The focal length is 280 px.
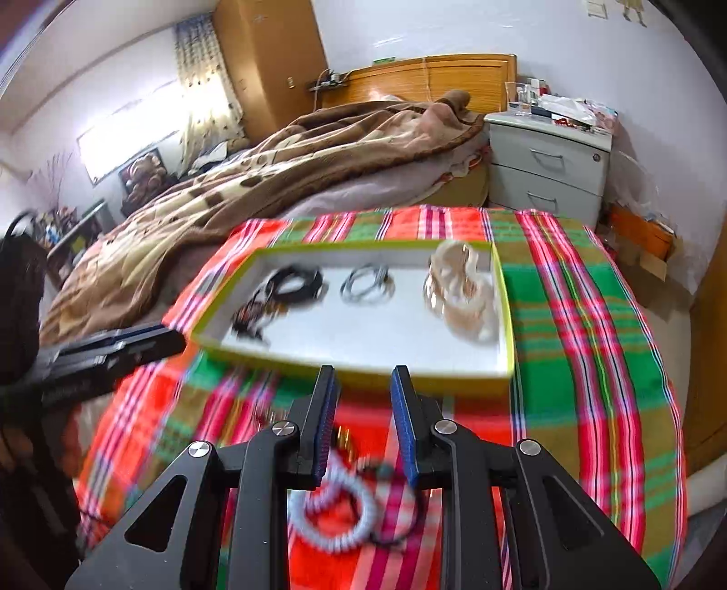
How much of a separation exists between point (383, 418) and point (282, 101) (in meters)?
2.131

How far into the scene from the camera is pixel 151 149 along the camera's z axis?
5.305 ft

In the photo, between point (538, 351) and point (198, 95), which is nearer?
point (538, 351)

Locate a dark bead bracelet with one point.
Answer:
(250, 320)

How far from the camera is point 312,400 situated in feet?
0.301

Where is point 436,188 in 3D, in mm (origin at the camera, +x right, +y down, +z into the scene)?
(210, -326, 716)

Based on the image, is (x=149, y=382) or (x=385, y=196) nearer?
(x=149, y=382)

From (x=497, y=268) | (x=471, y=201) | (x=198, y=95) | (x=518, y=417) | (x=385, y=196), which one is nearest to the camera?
(x=518, y=417)

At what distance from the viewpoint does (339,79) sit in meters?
1.419

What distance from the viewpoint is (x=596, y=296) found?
0.208m

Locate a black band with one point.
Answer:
(296, 284)

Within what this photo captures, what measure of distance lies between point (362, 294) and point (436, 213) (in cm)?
17.1

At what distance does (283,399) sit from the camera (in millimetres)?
208

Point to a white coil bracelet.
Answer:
(334, 513)

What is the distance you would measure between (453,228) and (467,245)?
0.307ft

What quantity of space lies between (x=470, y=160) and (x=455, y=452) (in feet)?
3.075

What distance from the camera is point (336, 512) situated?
140 millimetres

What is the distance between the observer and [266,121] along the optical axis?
167.2 centimetres

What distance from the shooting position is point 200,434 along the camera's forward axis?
0.192m

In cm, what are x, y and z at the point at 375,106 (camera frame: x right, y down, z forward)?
(6.7, -98.2, 112.9)
